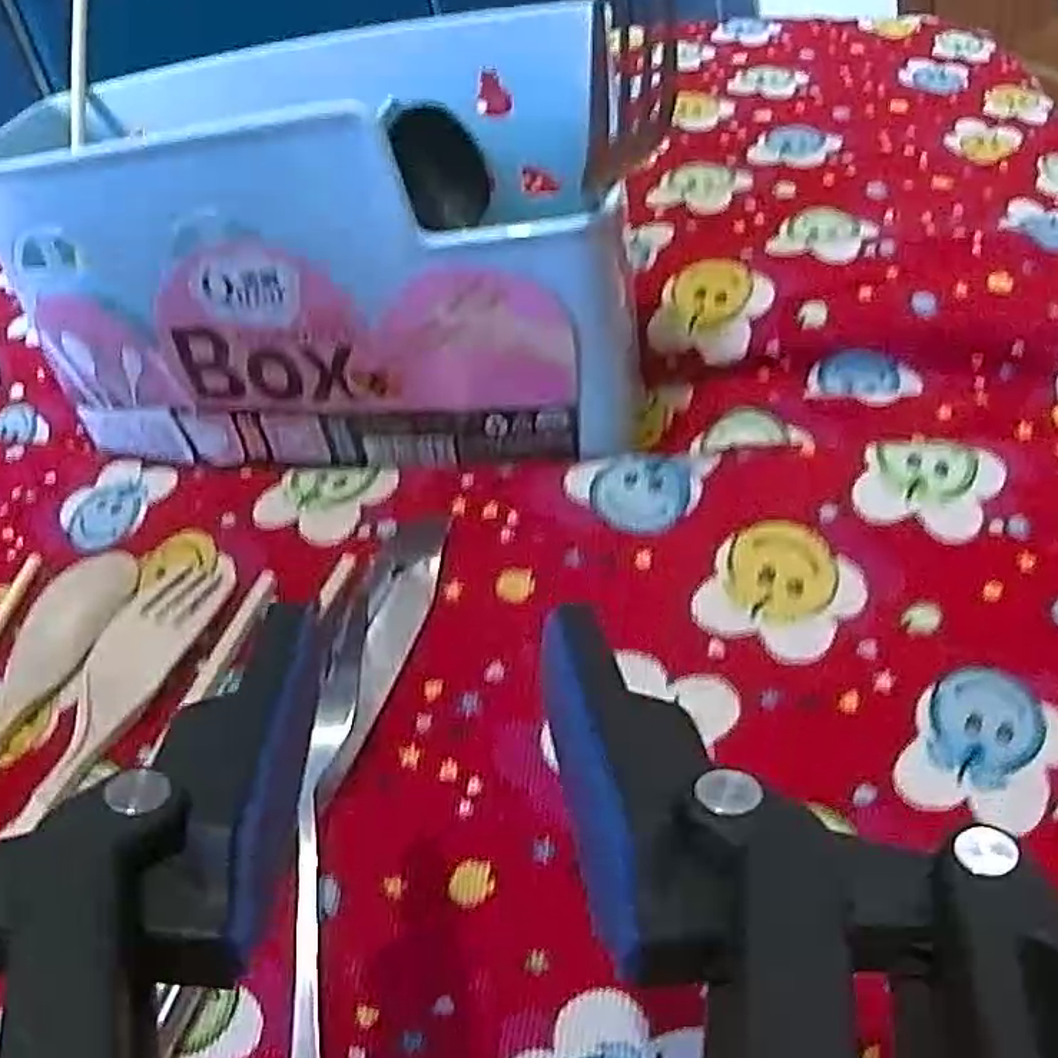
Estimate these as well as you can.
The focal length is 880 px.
As seen in the frame, should the box at x=226, y=281 be carried up or down to reach the wooden spoon at x=92, y=590?
Down
Is the box at x=226, y=281 too broad to fit between fingers with a 2 inches opening? True or false?
True
